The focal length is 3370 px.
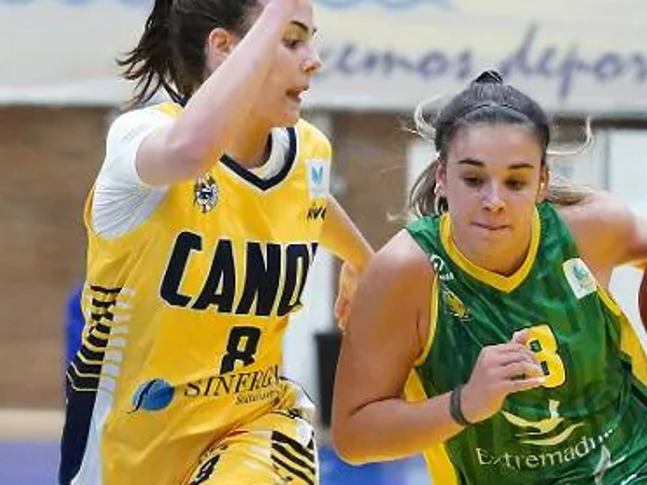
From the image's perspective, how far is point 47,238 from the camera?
93.5ft

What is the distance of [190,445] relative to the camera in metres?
8.05

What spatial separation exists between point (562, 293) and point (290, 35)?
871 mm

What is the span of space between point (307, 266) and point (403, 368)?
0.52 m

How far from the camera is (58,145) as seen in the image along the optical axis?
28.3m

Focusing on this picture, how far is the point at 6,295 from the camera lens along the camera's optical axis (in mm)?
28499

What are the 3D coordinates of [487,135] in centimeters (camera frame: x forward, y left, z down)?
(751, -37, -24)

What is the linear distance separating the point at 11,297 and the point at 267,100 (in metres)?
20.9

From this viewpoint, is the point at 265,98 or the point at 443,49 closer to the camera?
the point at 265,98

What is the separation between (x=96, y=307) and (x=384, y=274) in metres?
0.77

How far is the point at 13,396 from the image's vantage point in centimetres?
2834

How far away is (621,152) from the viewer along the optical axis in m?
24.5

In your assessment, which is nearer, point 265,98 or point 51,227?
point 265,98

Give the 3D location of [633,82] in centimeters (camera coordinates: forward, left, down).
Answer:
(2665, -246, -127)

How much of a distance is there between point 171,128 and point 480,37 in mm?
19802

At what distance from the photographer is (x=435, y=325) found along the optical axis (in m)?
7.75

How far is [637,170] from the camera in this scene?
24.6 metres

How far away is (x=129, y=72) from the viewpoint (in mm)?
8474

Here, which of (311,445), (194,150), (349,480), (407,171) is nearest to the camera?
(194,150)

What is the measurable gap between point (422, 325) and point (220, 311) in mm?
484

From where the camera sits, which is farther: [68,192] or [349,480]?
[68,192]

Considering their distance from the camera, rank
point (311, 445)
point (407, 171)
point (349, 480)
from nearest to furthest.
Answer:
point (311, 445) → point (349, 480) → point (407, 171)

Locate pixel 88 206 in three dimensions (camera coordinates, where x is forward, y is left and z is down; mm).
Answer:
(8053, 562, -85)
